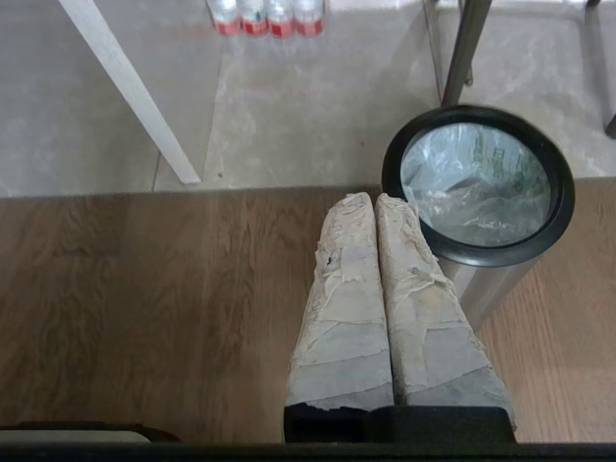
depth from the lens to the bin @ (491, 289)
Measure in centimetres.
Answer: It's 45.9 cm away.
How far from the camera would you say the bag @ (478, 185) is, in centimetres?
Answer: Estimated at 54.7 cm.
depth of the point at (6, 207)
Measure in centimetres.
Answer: It's about 88.6 cm away.
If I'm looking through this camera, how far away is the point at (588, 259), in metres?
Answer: Roughly 0.724 m.
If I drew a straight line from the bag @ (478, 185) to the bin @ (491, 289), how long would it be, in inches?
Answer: About 6.1 in.
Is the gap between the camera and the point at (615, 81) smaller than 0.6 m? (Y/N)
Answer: N
